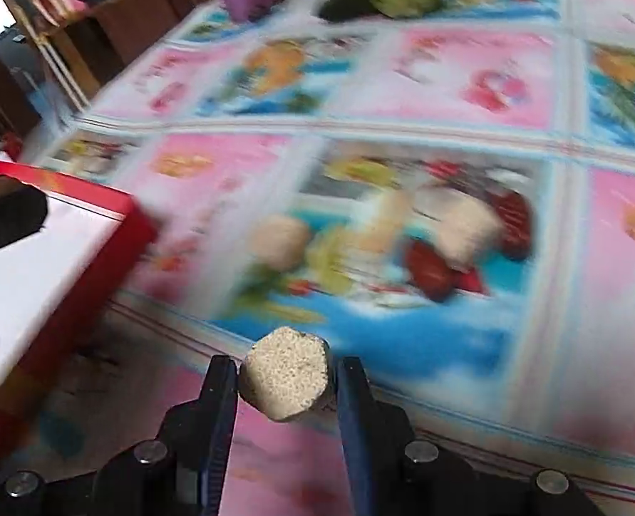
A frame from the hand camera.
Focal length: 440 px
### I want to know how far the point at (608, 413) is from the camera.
11.5 cm

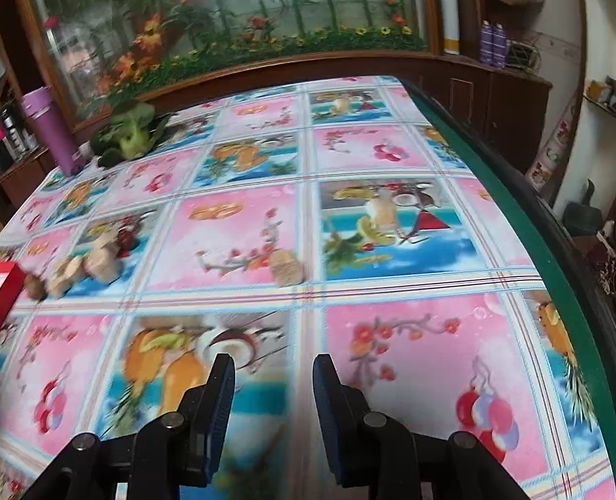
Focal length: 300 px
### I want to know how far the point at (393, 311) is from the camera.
18.5 cm

